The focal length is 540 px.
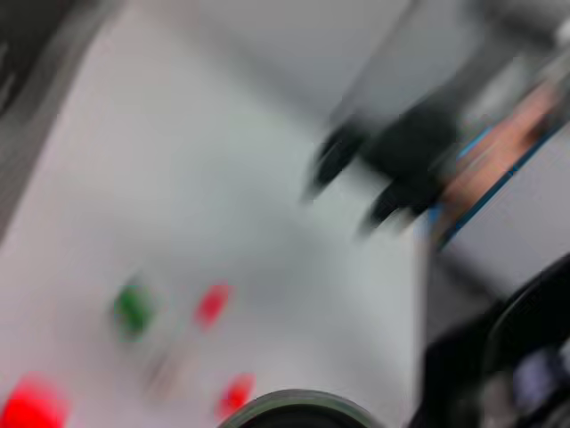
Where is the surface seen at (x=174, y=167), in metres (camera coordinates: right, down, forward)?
(-0.094, -0.045, 0.487)

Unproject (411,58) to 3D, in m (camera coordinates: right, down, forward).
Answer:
(0.191, -0.230, 0.790)

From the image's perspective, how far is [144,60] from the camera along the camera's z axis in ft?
1.876

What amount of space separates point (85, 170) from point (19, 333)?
15.2 cm

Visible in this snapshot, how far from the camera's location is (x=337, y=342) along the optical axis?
0.453m

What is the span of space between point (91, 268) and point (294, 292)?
0.564ft

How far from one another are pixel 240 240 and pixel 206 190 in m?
0.058

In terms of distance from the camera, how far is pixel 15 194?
378mm

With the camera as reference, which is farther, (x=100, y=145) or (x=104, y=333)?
(x=100, y=145)

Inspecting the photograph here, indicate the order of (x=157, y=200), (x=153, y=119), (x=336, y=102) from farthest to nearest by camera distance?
(x=336, y=102), (x=153, y=119), (x=157, y=200)

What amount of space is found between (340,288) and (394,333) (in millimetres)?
64

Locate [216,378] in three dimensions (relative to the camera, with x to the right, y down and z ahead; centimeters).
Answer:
(-4.2, 10.9, 36.9)

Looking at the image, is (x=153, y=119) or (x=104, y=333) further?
(x=153, y=119)

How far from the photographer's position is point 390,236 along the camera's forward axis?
0.610 meters

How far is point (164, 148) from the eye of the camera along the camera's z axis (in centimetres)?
49.7

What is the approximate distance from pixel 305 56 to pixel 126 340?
0.578 metres

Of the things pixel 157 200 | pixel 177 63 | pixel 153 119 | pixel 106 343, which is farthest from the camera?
pixel 177 63

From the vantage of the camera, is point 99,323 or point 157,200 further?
point 157,200

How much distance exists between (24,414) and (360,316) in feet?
0.952

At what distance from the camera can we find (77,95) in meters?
0.480

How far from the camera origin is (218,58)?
66.2cm

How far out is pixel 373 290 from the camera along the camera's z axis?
52.7 cm

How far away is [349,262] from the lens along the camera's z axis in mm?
536
